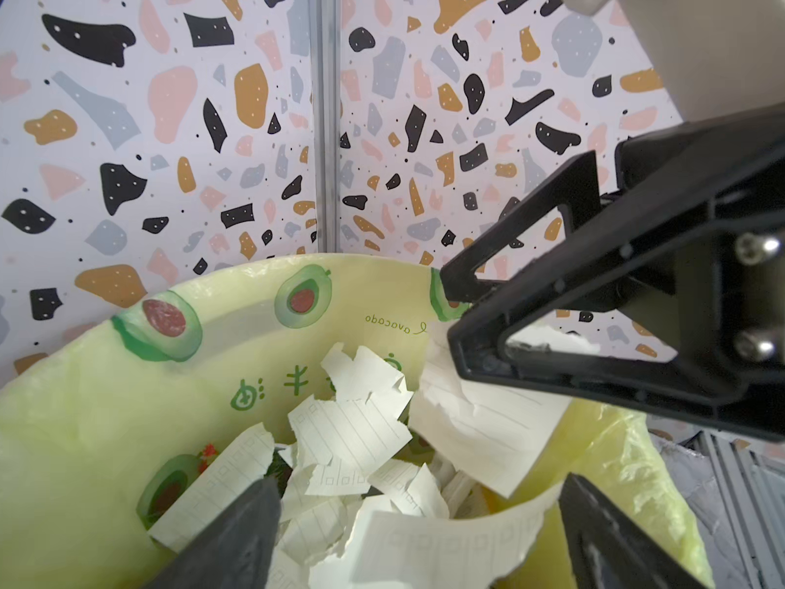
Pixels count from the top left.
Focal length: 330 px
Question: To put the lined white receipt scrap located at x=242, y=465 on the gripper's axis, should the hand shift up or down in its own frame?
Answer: Down.

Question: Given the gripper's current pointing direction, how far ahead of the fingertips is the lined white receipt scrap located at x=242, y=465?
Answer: Roughly 0.082 m.

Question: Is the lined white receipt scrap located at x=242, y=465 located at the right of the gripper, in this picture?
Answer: No.

